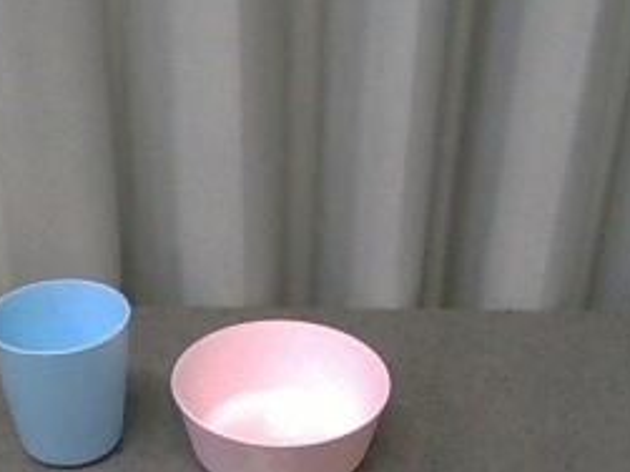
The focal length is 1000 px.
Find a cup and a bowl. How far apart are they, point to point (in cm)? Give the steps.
Cup: at (79, 375), depth: about 51.6 cm
Bowl: at (279, 395), depth: about 60.4 cm
Gap across the image: about 10.8 cm
Depth gap = 60.4 - 51.6 = 8.8 cm
Straight-line distance = sqrt(gap across the image^2 + depth gap^2) = sqrt(10.8^2 + 8.8^2) = 13.9 cm
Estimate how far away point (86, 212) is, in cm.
68.5
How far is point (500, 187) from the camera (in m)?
0.69
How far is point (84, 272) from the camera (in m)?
0.71
